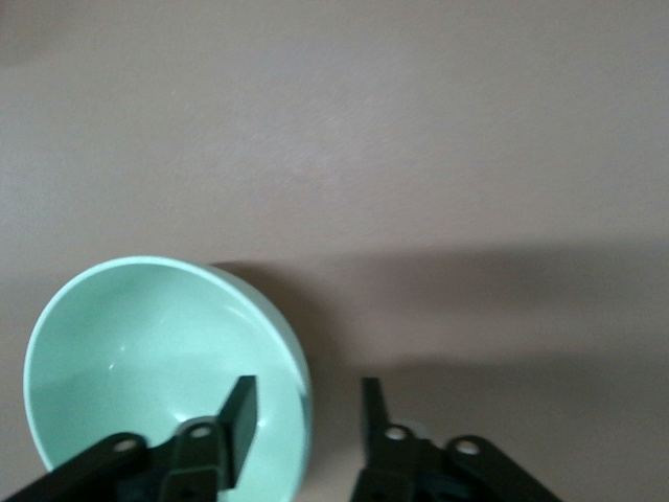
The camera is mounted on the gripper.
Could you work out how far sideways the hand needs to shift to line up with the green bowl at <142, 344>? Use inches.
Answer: 4 inches left
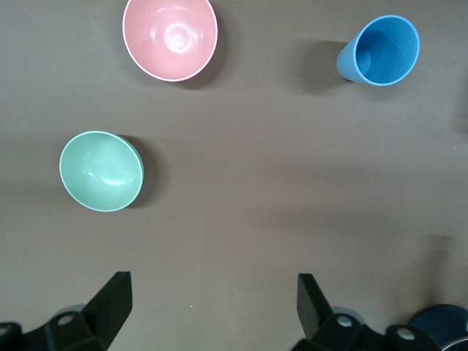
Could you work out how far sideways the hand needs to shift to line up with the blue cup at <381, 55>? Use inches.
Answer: 9 inches right
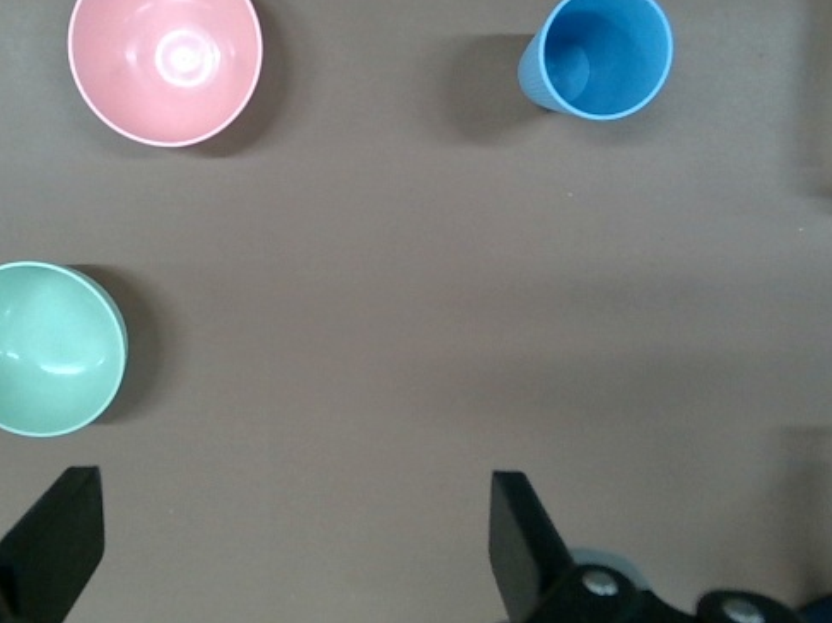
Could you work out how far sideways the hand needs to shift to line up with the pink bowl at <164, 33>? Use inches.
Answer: 5 inches left
